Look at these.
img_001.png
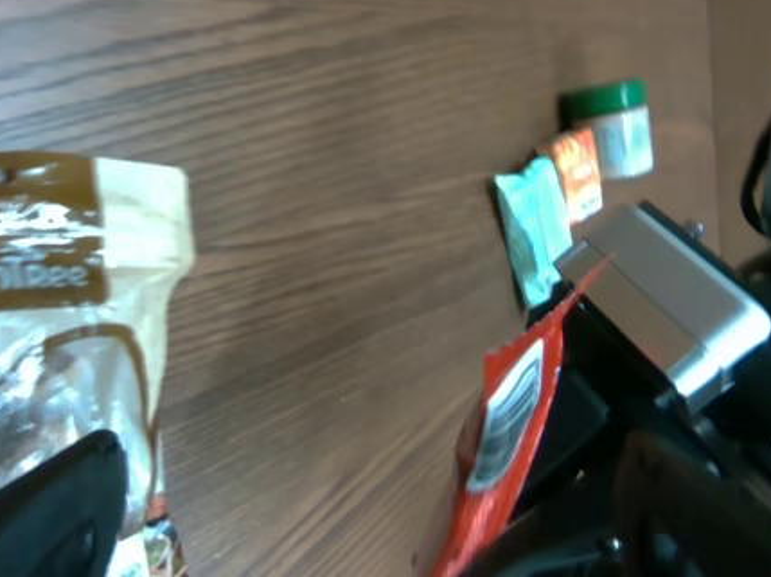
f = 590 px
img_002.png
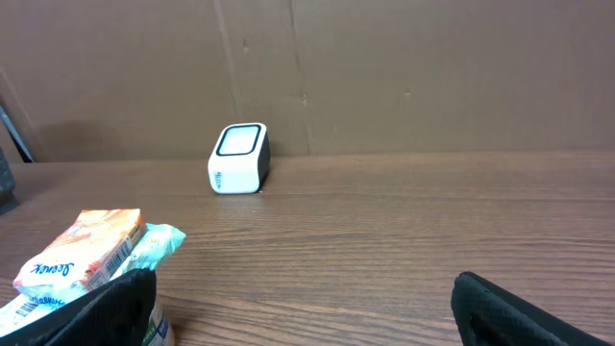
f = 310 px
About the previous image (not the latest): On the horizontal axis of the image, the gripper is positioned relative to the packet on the left.
